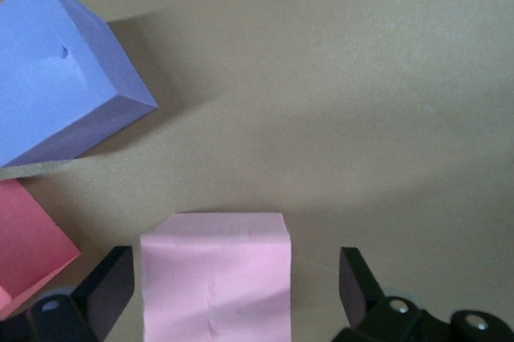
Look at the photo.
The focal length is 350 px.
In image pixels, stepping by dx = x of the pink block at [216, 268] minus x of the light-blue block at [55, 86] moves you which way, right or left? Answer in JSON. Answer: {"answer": "right"}
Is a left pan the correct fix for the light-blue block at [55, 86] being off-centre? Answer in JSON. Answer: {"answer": "yes"}
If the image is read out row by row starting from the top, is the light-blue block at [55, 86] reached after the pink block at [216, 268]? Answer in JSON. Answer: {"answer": "no"}
